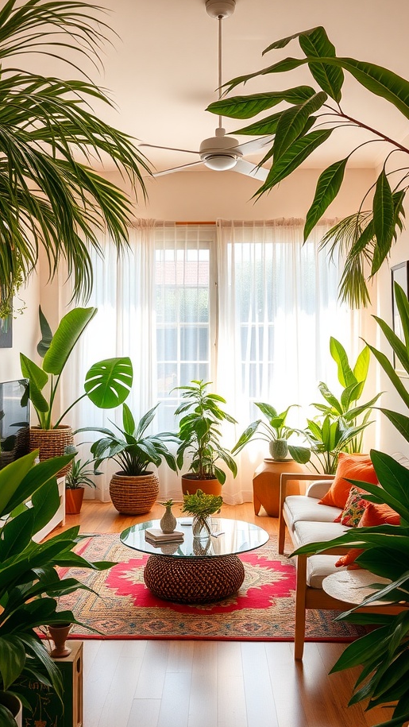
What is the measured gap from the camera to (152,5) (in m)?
3.25

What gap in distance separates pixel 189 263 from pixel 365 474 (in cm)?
296

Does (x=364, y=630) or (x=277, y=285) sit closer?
(x=364, y=630)

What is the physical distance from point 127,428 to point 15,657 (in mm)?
4196

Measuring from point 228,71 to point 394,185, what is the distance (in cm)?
195

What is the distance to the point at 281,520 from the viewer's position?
15.0ft

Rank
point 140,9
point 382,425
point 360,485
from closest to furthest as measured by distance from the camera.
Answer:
point 360,485, point 140,9, point 382,425

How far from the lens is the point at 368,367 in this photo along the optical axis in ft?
19.0

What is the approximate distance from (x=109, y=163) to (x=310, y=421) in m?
2.89

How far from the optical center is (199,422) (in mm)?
5668

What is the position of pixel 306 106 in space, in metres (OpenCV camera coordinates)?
(0.15, -0.38, 1.03)

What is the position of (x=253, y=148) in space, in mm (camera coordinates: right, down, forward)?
(243, -1062, 3399)

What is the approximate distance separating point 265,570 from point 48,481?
2.60m

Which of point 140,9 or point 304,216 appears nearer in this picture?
point 140,9

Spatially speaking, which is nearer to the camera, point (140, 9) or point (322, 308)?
point (140, 9)

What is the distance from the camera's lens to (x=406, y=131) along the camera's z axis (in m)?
4.97

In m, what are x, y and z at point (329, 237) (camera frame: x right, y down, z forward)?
(0.84, -0.85, 4.61)

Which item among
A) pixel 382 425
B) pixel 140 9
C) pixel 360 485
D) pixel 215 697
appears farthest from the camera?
pixel 382 425

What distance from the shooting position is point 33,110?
4.73 feet

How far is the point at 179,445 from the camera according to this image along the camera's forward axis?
6.24 m

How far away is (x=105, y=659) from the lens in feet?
9.98

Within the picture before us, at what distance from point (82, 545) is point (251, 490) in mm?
1892

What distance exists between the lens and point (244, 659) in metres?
3.06
